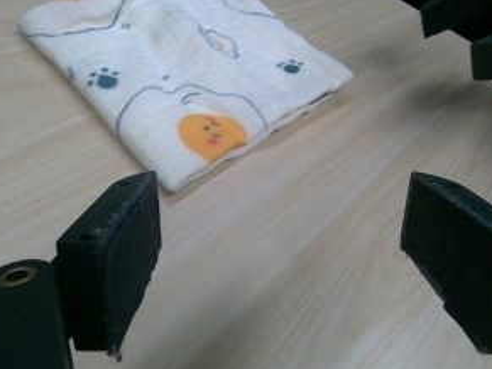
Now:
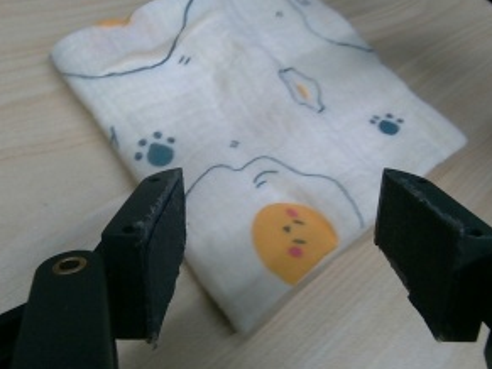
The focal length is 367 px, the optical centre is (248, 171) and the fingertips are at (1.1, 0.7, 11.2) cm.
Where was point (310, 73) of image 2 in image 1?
[226, 33]
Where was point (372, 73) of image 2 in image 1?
[278, 33]
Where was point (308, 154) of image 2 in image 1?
[223, 82]
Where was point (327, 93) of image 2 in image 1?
[241, 47]
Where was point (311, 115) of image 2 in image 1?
[226, 57]
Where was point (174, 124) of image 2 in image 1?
[118, 63]
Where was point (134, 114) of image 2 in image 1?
[86, 57]
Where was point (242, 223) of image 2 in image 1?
[171, 122]
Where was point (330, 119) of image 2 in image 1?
[242, 61]
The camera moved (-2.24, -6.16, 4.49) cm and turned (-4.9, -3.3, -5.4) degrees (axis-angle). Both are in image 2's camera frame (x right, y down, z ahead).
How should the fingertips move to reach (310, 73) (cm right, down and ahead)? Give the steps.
Same point in image 1: (226, 33)
Lens distortion: small
Without the rotation = (226, 33) rotated by (4.9, 3.3, 5.4) degrees = (262, -4)
Parallax in y = -4 - 73 = -77 px
Pixels from centre = -4 - 171 = -175 px
Depth = (focal length · move down - pixels from centre · move ahead) / parallax = (367 · (-6.16) - (-175) · 4.49) / (-77) = (-2260.72 - (-785.75)) / (-77) = -1474.97 / (-77) = 19.2 cm
Right of the camera = (x - centre x) · depth / focal length = (310 - 248) · 19.2 / 367 = 3.2 cm
Down from the camera = (y - centre y) · depth / focal length = (73 - 171) · 19.2 / 367 = -5.1 cm
From the fingertips = (right, down, depth) - fingertips = (3.2, -5.1, 19.2) - (1.1, 0.7, 11.2) = (2.1, -5.8, 8.0) cm
Between the fingers? no
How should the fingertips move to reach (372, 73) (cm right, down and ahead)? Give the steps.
Same point in image 1: (278, 33)
Lens distortion: small
Without the rotation = (278, 33) rotated by (4.9, 3.3, 5.4) degrees = (316, -1)
Parallax in y = -1 - 73 = -74 px
Pixels from centre = -1 - 171 = -172 px
Depth = (focal length · move down - pixels from centre · move ahead) / parallax = (367 · (-6.16) - (-172) · 4.49) / (-74) = (-2260.72 - (-772.28)) / (-74) = -1488.44 / (-74) = 20.1 cm
Right of the camera = (x - centre x) · depth / focal length = (372 - 248) · 20.1 / 367 = 6.8 cm
Down from the camera = (y - centre y) · depth / focal length = (73 - 171) · 20.1 / 367 = -5.4 cm
From the fingertips = (right, down, depth) - fingertips = (6.8, -5.4, 20.1) - (1.1, 0.7, 11.2) = (5.7, -6.1, 8.9) cm
Between the fingers? no
